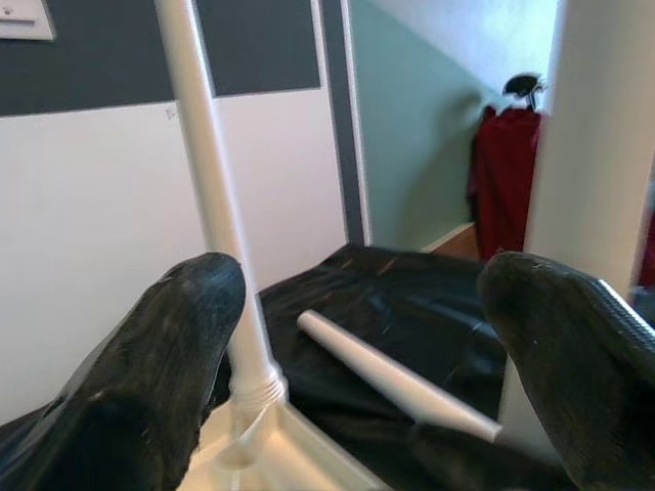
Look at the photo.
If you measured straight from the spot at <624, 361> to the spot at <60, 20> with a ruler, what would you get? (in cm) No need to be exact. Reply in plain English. It's about 71 centimetres.
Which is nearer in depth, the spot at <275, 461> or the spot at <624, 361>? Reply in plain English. The spot at <624, 361> sits closer.
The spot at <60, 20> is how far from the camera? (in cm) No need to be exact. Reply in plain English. About 55 centimetres.
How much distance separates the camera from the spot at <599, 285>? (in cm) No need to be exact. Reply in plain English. I'd estimate 7 centimetres.
